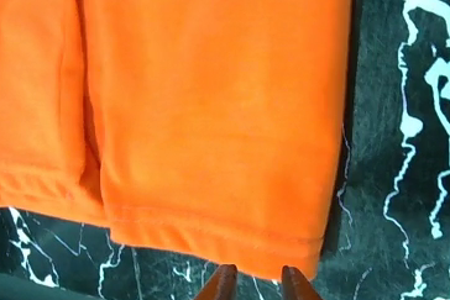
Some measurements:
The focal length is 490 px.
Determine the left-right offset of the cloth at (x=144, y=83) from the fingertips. Relative to the jaws, the side-to-side position of the cloth at (x=144, y=83) is 4.5 centimetres left.
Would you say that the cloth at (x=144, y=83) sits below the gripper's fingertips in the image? No.
